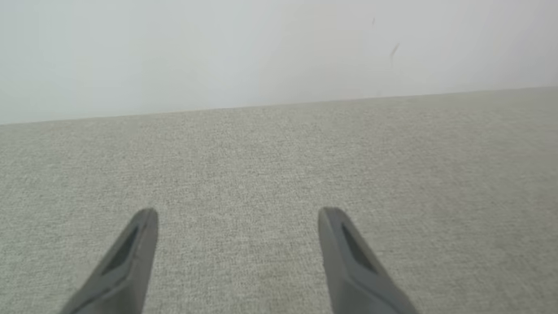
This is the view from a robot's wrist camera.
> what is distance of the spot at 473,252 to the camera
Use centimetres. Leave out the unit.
18.0
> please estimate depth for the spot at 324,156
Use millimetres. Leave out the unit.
254
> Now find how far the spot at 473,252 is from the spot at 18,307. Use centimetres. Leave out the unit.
19.7
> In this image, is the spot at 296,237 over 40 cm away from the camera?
No.
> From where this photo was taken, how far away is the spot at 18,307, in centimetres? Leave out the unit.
14.2
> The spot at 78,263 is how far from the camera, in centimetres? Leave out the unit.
16.4
